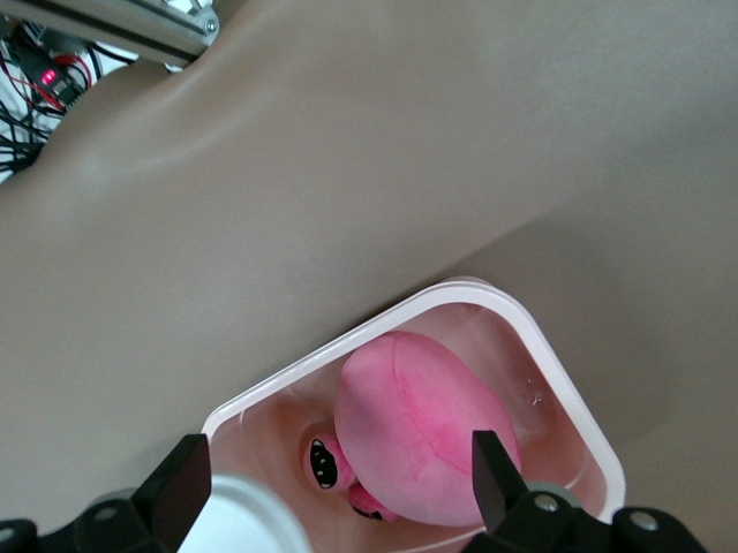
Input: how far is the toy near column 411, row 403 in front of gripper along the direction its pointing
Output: Roughly 7.3 inches.
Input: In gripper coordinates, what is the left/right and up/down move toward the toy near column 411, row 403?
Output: Shift 1.7 inches to the right and 2.5 inches down.
